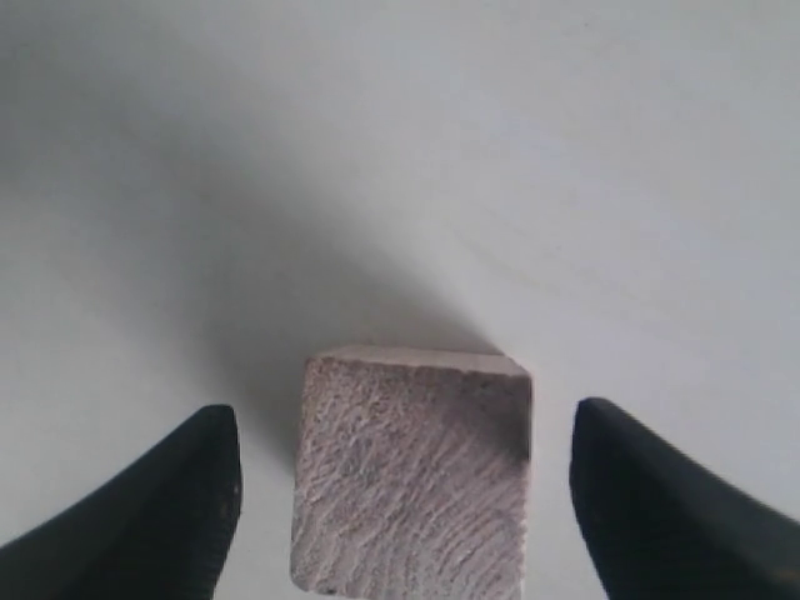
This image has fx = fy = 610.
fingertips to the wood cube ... 0.012 m
